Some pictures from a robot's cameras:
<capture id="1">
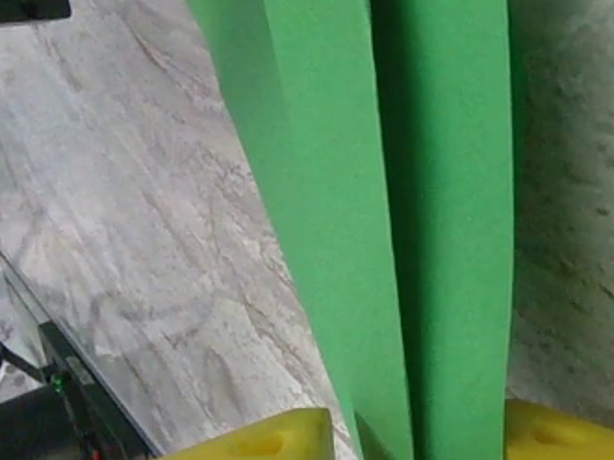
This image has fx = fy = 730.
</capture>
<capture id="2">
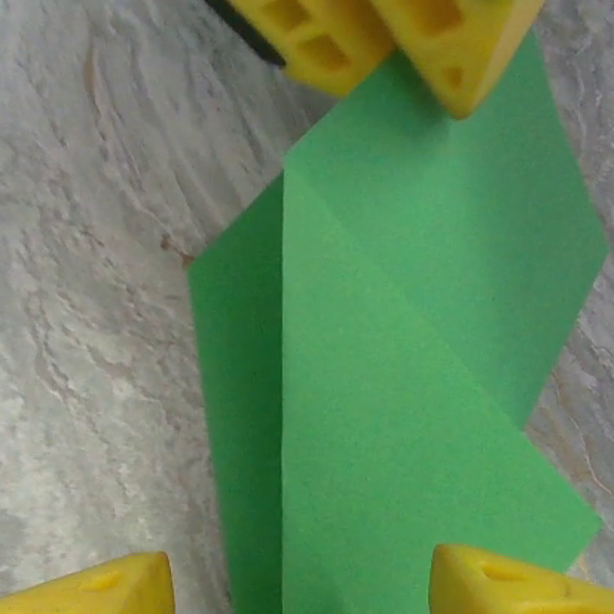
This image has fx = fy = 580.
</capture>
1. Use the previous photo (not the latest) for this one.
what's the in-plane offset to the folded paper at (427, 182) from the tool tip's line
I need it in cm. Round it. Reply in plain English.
The offset is 0 cm to the right and 3 cm up.
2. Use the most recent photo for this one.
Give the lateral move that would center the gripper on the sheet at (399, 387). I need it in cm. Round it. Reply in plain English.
2 cm to the right, approximately.
